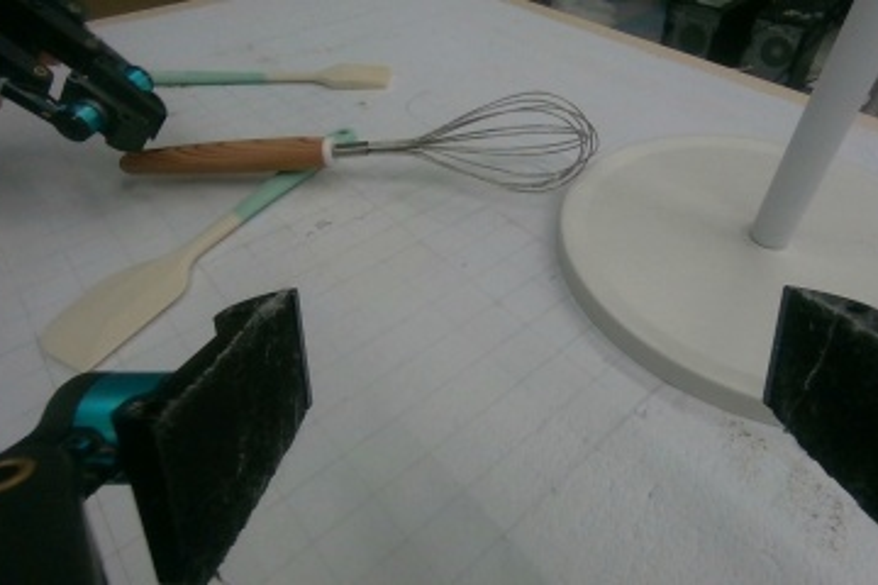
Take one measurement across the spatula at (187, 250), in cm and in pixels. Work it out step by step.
Real span ~ 14.7 cm
Endpoints: (56, 356), (282, 174)
Span in pixels = sqrt((282 - 56)**2 + (356 - 174)**2) = 290 px
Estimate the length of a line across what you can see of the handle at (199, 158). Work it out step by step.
Real span ~ 12.0 cm
Endpoints: (120, 163), (327, 152)
Span in pixels = sqrt((327 - 120)**2 + (163 - 152)**2) = 207 px
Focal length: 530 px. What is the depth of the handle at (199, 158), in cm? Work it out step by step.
Depth = focal length * real span / span in pixels = 530 * 12.0 / 207 = 30.7 cm
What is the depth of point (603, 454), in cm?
19.3
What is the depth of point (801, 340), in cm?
8.7
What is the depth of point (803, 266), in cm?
24.7
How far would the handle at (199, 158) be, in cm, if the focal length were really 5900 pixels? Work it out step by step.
Depth = focal length * real span / span in pixels = 5900 * 12.0 / 207 = 342.0 cm
